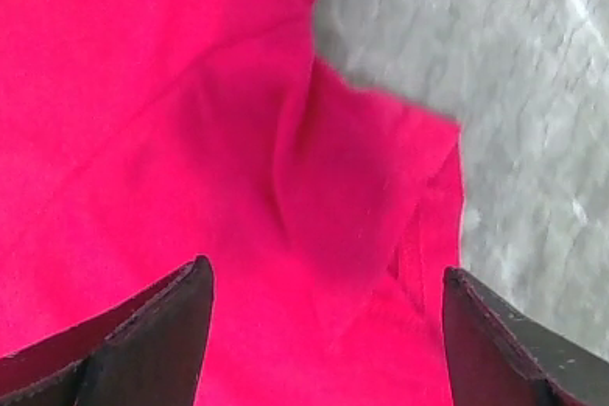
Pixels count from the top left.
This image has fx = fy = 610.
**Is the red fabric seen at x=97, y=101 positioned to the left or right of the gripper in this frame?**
left

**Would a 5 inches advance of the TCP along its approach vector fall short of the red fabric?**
nope

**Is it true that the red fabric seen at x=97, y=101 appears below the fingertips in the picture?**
nope

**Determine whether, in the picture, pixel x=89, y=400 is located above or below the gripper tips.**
below

